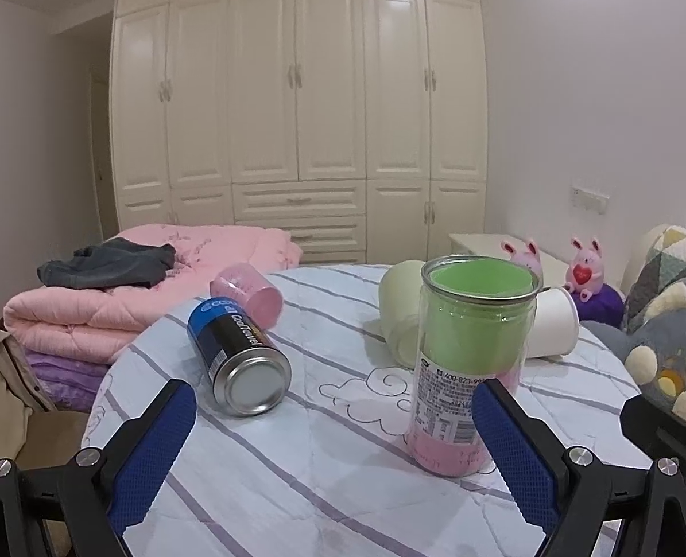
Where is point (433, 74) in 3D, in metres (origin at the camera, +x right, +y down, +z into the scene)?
(0.554, -1.230, 1.832)

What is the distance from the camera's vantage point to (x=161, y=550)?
13.3 cm

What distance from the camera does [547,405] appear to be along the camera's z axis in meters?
0.250

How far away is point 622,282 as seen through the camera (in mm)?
815

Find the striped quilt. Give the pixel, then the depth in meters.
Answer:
(311, 479), 0.197 meters

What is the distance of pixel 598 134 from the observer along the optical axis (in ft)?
3.440

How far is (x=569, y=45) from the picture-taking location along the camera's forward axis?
1.061 metres

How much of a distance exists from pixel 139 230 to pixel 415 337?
1.569 meters

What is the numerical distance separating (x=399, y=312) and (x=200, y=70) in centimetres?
204.5

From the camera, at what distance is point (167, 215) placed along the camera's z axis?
77.11 inches

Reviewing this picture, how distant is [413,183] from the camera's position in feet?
6.727

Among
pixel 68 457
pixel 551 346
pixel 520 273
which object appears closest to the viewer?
pixel 520 273

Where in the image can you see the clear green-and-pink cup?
[466,365]

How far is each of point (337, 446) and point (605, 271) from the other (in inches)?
53.29

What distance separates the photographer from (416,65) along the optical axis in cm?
180.4

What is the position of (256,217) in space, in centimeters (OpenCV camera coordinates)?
(-50.9, -36.0, 202.6)

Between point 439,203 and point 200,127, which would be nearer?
point 200,127

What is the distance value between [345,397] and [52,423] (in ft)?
2.351

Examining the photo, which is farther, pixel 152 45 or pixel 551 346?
pixel 152 45
